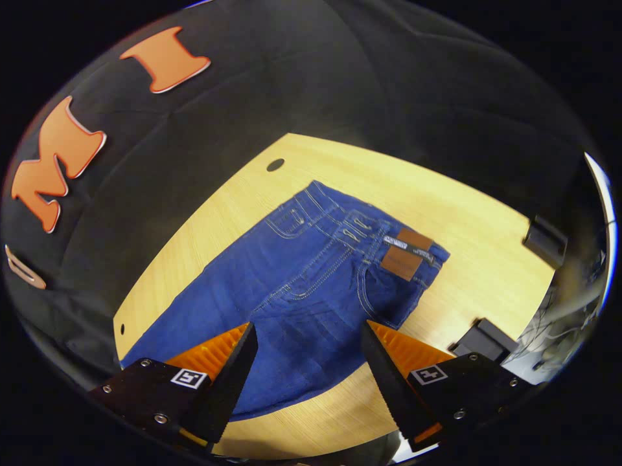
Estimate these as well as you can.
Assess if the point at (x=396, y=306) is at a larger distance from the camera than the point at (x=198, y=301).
no
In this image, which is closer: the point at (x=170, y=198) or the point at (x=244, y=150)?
the point at (x=170, y=198)
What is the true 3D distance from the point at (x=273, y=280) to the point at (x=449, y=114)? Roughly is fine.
28 inches
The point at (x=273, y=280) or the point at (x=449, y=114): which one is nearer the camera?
the point at (x=273, y=280)
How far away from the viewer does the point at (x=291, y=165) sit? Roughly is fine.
18 inches
